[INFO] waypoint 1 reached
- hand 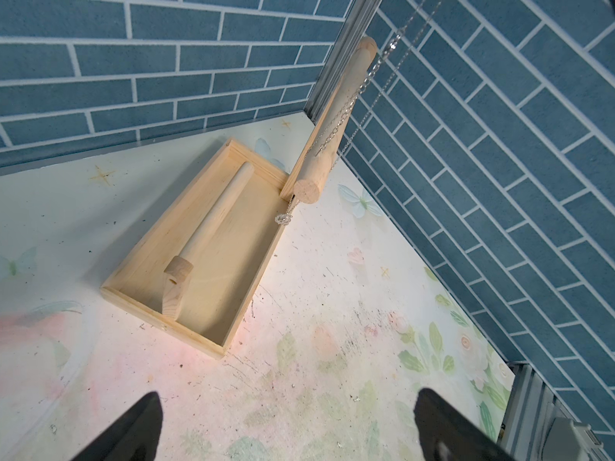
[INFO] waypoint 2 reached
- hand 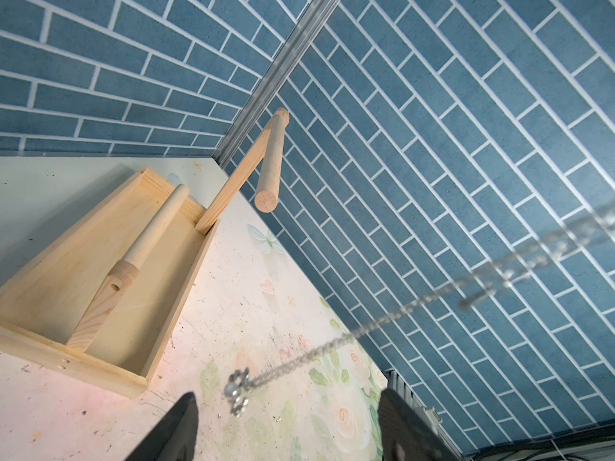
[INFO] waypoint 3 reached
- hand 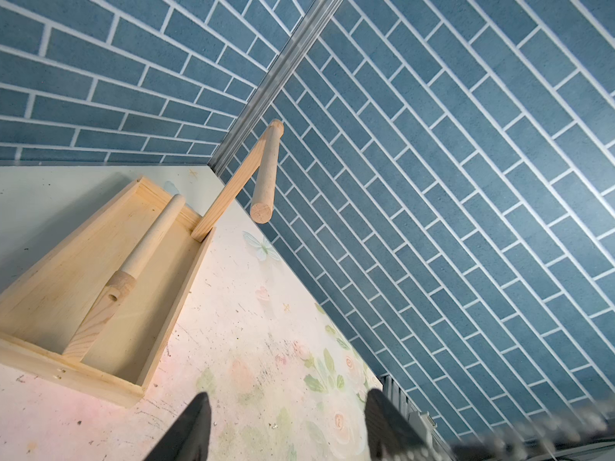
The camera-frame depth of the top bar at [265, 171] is 24.7 centimeters.
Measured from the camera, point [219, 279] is 45.7 centimeters away.
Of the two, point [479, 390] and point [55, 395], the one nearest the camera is point [55, 395].
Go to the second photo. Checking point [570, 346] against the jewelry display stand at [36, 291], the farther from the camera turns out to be point [570, 346].
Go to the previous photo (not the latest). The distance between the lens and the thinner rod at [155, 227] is 22.5 centimeters.
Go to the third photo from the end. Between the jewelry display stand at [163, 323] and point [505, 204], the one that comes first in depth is the jewelry display stand at [163, 323].
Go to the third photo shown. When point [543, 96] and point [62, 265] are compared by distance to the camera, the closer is point [62, 265].
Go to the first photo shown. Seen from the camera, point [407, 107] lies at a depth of 54.6 centimeters.
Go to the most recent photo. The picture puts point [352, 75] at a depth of 57.5 centimeters.
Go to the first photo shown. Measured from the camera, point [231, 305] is 34.2 centimeters away.
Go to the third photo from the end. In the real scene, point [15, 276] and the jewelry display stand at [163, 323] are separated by 16.6 centimeters, point to point.
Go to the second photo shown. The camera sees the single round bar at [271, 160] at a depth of 24.2 centimeters.
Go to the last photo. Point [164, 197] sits 43.3 centimeters from the camera.
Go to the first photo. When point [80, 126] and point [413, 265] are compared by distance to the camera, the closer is point [80, 126].
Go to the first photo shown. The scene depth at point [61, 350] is 24.3 centimeters.
